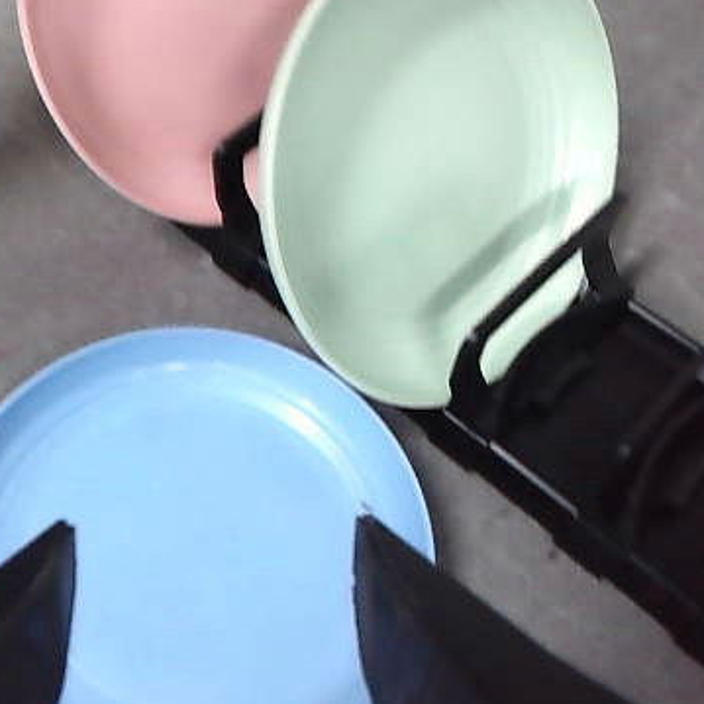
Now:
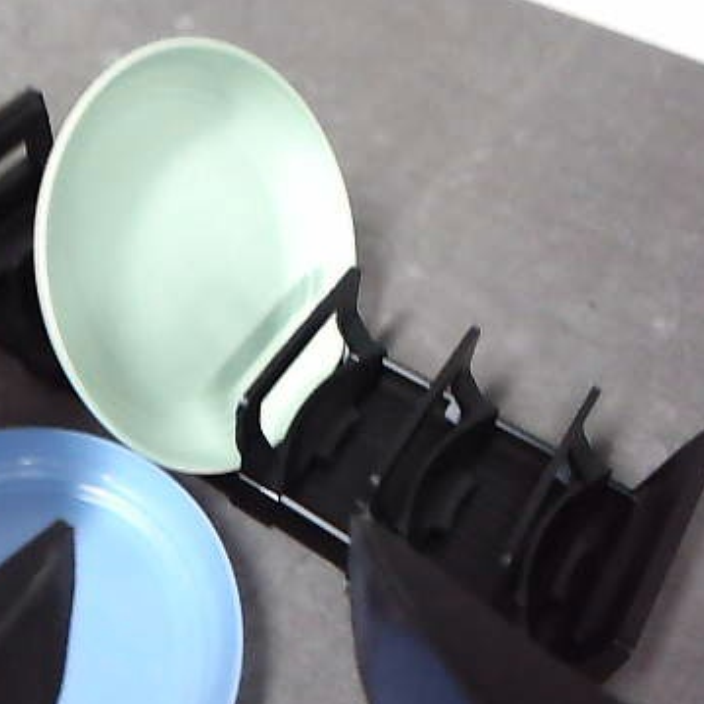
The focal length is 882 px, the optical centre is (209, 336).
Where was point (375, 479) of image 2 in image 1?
[625, 449]
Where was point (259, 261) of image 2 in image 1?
[497, 172]
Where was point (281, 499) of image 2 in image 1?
[489, 445]
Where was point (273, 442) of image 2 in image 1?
[490, 381]
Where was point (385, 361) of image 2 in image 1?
[630, 305]
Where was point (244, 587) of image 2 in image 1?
[437, 533]
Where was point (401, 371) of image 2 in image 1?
[648, 318]
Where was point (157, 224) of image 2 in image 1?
[391, 117]
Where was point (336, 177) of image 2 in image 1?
[607, 80]
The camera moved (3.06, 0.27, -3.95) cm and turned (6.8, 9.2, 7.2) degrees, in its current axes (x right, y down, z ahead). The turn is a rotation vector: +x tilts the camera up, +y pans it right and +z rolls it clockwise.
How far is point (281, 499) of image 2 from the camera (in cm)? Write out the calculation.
In image 1: (489, 445)
Lens distortion: small
With the camera's turn undone = (489, 445) rotated by (-6.8, -9.2, -7.2) degrees = (361, 520)
Disparity in x = 361 − 281 = 80 px
Pixels from centre = 361 − 209 = 152 px
Depth = (focal length × move right − pixels from centre × move ahead) / disparity = (882 × 3.06 − 152 × (-3.95)) / 80 = (2698.92 − (-600.4)) / 80 = 3299.32 / 80 = 41.2 cm
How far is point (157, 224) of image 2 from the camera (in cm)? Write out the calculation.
In image 1: (391, 117)
Lens distortion: small
With the camera's turn undone = (391, 117) rotated by (-6.8, -9.2, -7.2) degrees = (224, 217)
Disparity in x = 224 − 157 = 67 px
Pixels from centre = 224 − 209 = 15 px
Depth = (focal length × move right − pixels from centre × move ahead) / disparity = (882 × 3.06 − 15 × (-3.95)) / 67 = (2698.92 − (-59.25)) / 67 = 2758.17 / 67 = 41.2 cm
